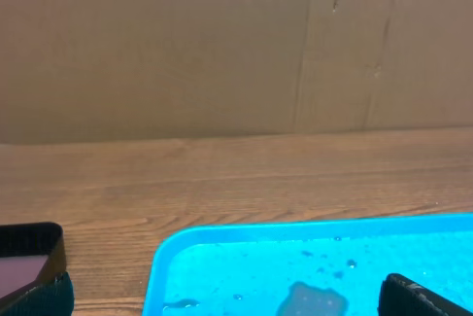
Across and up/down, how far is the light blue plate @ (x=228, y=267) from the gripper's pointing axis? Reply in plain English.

In the gripper frame, pointing the fingers straight at the light blue plate @ (x=228, y=267) calls for a shift of 3 mm right and 151 mm down.

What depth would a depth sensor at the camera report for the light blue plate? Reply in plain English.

The z-distance from the camera to the light blue plate is 318 mm.

